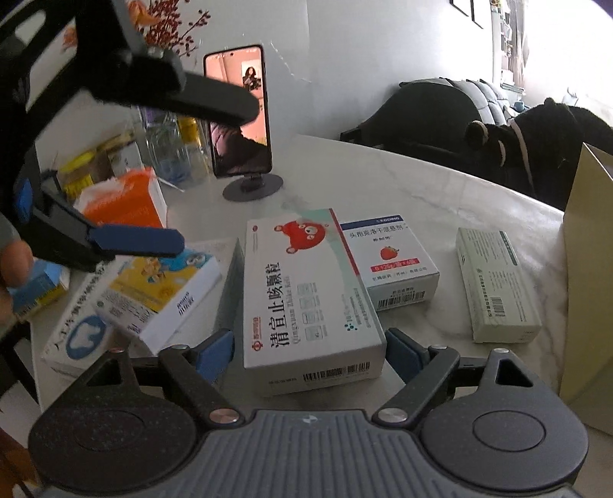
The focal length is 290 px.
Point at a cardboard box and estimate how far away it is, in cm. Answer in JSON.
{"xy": [399, 274], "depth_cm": 18.9}
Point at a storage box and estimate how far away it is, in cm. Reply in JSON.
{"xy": [152, 296], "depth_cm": 16.1}
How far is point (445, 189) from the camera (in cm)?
33.9
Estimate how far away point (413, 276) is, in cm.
18.6
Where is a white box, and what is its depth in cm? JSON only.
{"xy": [311, 329], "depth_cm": 14.9}
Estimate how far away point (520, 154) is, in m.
0.597
